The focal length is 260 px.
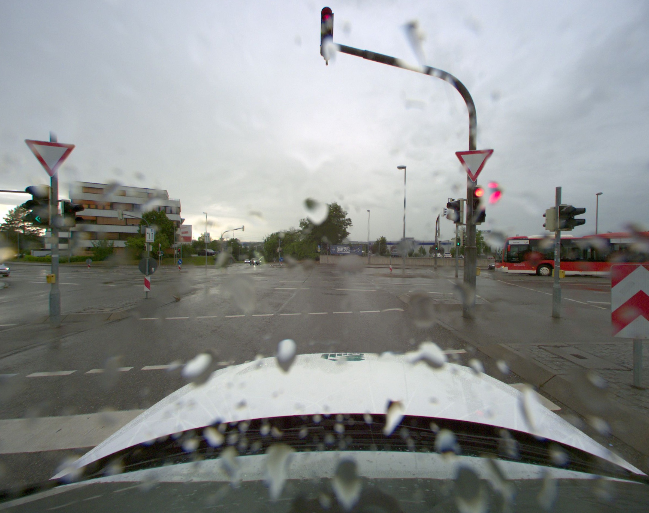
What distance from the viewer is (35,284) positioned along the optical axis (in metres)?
17.1

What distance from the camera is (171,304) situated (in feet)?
30.9

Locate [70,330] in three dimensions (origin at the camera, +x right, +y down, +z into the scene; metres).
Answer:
(-5.37, 1.54, 5.96)

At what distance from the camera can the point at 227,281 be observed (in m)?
17.5

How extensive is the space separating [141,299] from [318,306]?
19.7 ft

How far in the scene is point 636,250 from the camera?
16.5 metres

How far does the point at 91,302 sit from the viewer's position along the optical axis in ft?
32.0

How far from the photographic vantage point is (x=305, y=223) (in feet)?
192

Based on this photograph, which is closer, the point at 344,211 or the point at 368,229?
the point at 368,229

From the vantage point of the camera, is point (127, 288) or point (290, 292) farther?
point (290, 292)

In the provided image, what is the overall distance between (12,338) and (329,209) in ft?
147

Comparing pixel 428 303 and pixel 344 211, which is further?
pixel 344 211

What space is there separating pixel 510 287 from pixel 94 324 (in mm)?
15667

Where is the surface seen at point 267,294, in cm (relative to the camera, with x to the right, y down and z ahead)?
(-218, 149, 1052)

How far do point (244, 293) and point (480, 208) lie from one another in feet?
29.4

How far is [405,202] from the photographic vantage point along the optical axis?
19.4 meters

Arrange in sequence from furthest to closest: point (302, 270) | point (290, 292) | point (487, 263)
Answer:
1. point (487, 263)
2. point (302, 270)
3. point (290, 292)

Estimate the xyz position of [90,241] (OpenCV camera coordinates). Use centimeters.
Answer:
(-4812, -301, 5746)

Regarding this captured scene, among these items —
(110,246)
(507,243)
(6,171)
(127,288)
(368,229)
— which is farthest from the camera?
(110,246)

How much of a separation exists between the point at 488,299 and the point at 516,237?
14076 mm

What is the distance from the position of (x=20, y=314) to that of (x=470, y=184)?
1270 cm

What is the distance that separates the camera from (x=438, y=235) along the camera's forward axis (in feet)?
98.4

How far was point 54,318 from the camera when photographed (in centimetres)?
688
